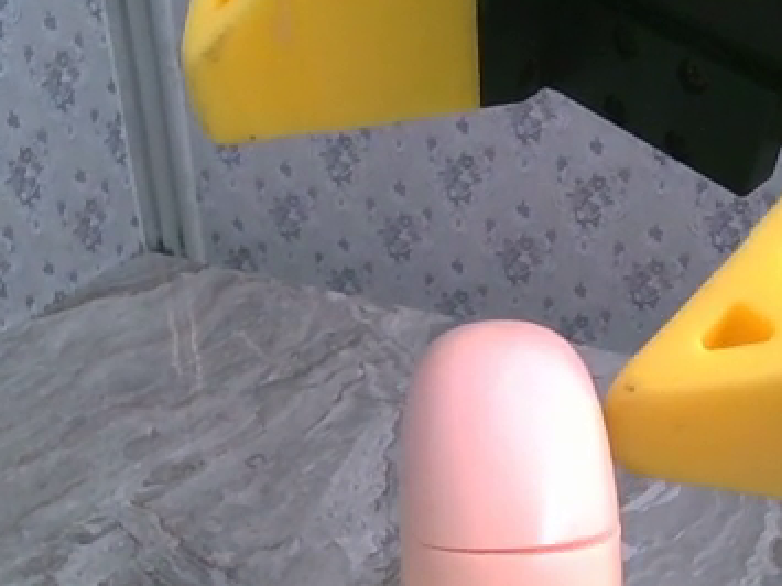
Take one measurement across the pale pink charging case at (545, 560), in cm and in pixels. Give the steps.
Real span: about 1.8 cm
Opposite edges: (404, 560), (622, 560)
Span in the image = 622 - 404 = 218 px
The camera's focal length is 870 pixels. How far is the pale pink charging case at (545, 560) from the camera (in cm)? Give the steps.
Distance = focal length * real span / span in the image = 870 * 1.8 / 218 = 7.2 cm
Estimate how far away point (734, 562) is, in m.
0.503
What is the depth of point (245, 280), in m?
0.766
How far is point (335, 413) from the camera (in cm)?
61.0
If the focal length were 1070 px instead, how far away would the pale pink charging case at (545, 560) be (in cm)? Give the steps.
Distance = focal length * real span / span in the image = 1070 * 1.8 / 218 = 8.8 cm
